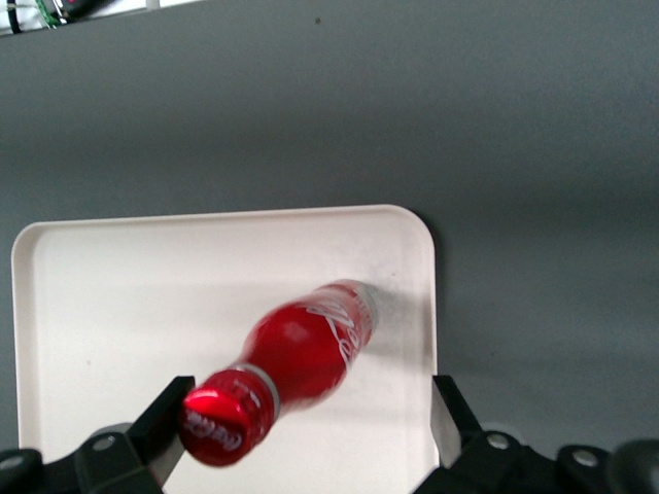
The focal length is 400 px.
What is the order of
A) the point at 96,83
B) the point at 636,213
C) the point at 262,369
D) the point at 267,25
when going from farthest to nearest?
the point at 96,83, the point at 267,25, the point at 636,213, the point at 262,369

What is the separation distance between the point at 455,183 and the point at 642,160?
0.399 ft

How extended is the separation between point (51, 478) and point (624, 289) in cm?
31.8

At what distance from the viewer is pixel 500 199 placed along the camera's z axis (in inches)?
11.13

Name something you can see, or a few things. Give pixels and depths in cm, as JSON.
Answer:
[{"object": "tray", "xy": [123, 300], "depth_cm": 34.9}, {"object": "bottle", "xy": [299, 359], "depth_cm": 15.4}]

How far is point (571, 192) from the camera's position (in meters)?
0.273

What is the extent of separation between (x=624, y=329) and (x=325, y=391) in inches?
8.91

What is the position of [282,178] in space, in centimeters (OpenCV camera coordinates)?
(-4.1, -5.5, 31.6)

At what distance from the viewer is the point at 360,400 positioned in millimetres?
307

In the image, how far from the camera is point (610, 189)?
0.880ft

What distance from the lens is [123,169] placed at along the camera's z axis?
0.345 meters

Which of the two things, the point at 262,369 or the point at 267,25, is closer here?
the point at 262,369

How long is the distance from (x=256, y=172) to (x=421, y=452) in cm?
25.2

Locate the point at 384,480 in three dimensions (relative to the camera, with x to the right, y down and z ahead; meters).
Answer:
(0.039, 0.180, 0.305)

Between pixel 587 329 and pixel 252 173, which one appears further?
pixel 252 173

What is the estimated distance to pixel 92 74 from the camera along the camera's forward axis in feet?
1.143

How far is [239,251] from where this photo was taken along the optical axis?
1.065 feet

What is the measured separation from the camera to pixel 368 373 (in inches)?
12.03
